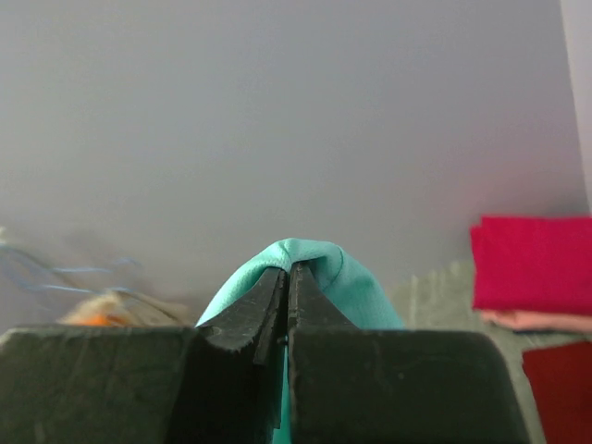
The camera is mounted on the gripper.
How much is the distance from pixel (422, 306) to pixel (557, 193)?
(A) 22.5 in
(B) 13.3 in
B
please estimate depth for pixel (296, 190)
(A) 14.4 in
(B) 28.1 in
B
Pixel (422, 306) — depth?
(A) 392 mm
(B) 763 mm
B
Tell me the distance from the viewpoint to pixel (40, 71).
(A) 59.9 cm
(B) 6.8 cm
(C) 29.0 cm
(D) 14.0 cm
A
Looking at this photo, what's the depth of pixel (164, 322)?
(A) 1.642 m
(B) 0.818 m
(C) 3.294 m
B
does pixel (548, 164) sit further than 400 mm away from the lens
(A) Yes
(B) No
A
